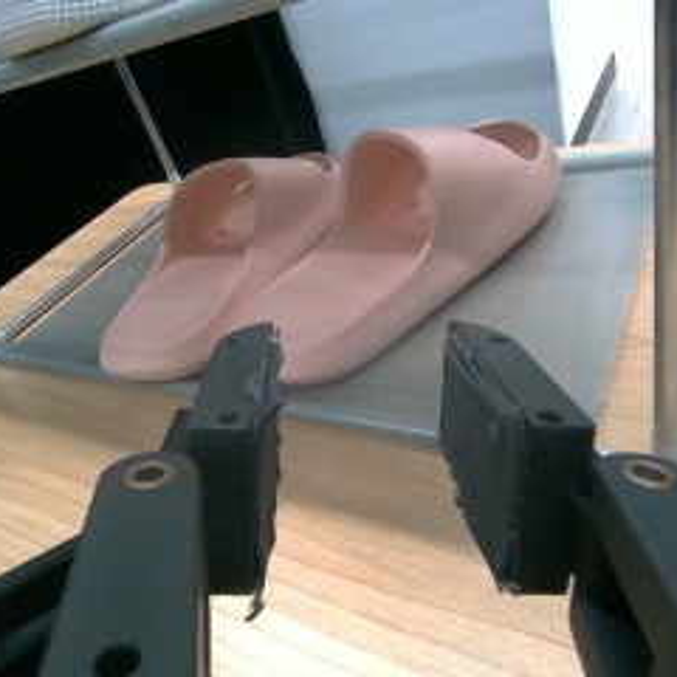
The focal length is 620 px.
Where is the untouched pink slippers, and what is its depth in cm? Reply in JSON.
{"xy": [334, 246], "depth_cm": 37.2}
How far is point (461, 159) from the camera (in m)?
0.336
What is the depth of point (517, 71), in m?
1.601
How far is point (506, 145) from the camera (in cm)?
39.6
